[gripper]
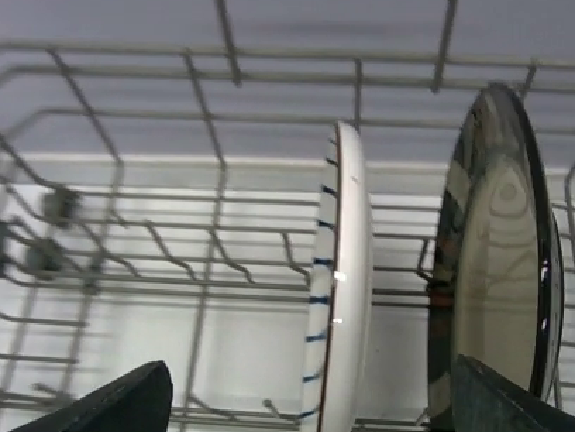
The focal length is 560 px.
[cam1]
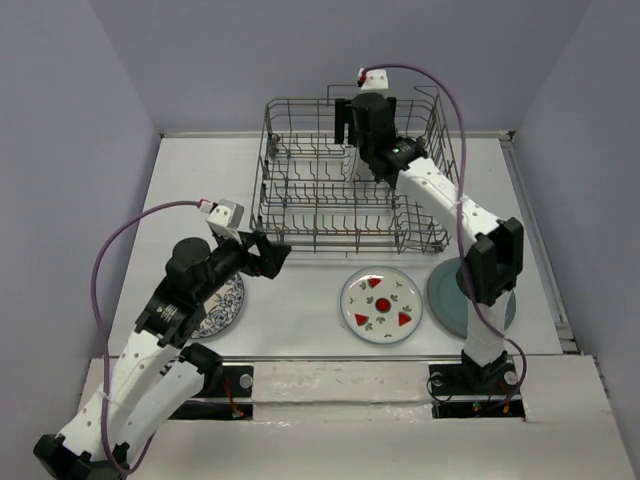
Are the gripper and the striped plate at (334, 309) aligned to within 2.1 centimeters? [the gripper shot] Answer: nope
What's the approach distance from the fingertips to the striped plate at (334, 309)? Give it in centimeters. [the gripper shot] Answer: 5.1 centimeters
